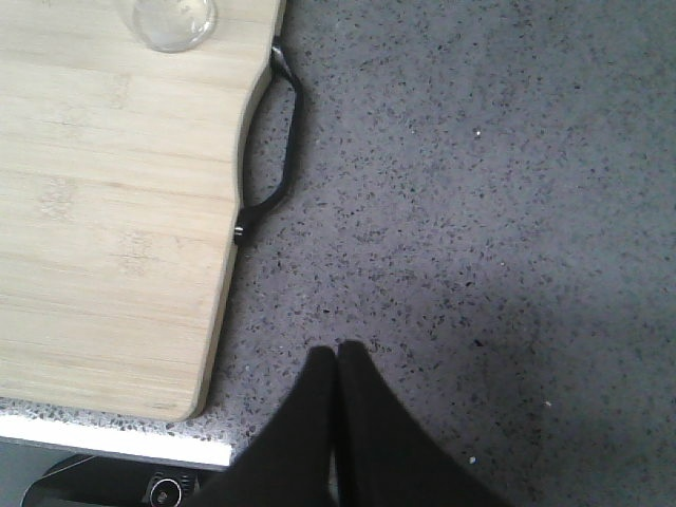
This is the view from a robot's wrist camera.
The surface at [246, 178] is 0.0 centimeters above the countertop.
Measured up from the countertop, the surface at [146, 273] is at 1.9 centimeters.
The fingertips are 12.3 centimeters off the countertop.
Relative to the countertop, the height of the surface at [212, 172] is 1.8 centimeters.
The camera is 24.4 centimeters above the countertop.
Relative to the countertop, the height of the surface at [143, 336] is 1.9 centimeters.
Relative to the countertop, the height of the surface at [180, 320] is 1.9 centimeters.
